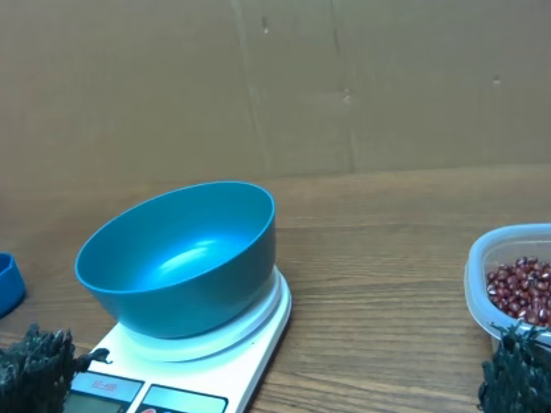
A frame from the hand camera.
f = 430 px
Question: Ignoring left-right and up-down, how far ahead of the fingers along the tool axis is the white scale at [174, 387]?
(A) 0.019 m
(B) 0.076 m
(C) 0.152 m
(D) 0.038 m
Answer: C

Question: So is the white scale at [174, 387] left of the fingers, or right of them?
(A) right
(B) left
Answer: B

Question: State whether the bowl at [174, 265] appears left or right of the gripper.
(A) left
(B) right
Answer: A

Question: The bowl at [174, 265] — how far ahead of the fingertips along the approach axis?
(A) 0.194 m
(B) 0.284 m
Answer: B

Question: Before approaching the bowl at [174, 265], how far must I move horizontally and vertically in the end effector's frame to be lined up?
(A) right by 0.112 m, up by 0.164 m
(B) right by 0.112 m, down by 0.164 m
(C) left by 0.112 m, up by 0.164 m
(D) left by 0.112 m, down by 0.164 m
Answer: D

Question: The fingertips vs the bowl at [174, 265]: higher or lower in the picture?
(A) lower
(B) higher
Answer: A

